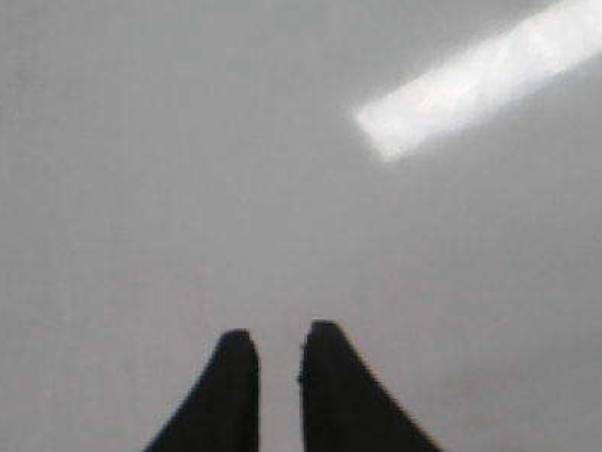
### Between point 556,138 and point 38,45, which is further from where the shot was taken?
point 38,45

### Give me the range from the camera to point 29,449. (in m) Leave out the unit.
0.373

### What depth would a depth sensor at the camera report for point 320,193 (m)? Leave out the unit.
0.340

### Camera distance of point 504,255 (m)? Leave out the unit.
0.301

### How far away does point 378,196 sit from the point where this was shot (m)? Leave out the unit.
0.328

### In this picture, how far from the camera is point 329,144 (m)? Leave out the unit.
0.344

### Give the 3D distance separating point 38,45 and point 29,449. (in m) Leave out the unit.
0.227

